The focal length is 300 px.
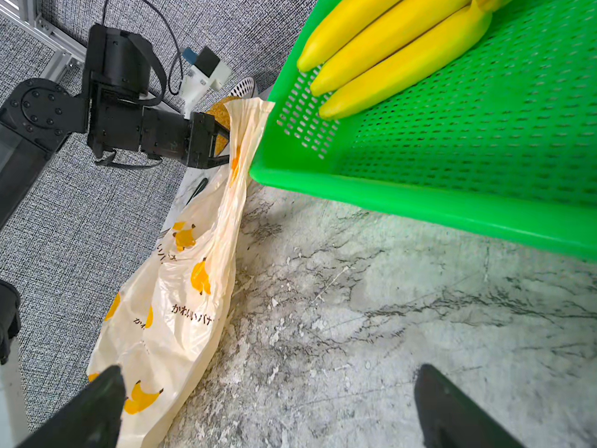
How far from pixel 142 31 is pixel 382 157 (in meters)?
0.642

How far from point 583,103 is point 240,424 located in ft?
1.198

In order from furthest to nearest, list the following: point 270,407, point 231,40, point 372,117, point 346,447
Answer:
1. point 231,40
2. point 372,117
3. point 270,407
4. point 346,447

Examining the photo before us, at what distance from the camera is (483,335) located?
0.643 ft

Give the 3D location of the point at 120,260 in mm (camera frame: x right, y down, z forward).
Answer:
(-497, 95, 790)

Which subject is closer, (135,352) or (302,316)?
(302,316)

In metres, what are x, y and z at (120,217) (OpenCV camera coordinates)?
(-0.503, -0.018, 0.797)

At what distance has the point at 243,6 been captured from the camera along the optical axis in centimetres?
51.3

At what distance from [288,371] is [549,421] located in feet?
0.618

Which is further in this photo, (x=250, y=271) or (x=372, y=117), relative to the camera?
(x=250, y=271)

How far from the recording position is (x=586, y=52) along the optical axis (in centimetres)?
21.7

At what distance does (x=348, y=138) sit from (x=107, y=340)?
1.393ft

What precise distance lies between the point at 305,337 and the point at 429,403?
8.17 inches

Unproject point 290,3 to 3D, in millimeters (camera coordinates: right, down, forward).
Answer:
(-16, -340, 486)

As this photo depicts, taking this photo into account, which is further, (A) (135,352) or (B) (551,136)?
(A) (135,352)

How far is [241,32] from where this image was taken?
22.19 inches

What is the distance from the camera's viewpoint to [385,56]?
29.3cm

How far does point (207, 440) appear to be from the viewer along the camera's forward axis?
330mm

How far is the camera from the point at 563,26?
23.6 centimetres

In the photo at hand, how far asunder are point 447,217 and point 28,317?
0.896m

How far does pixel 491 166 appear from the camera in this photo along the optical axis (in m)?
0.232

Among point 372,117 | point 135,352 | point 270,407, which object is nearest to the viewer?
point 270,407

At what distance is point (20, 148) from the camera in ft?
0.923
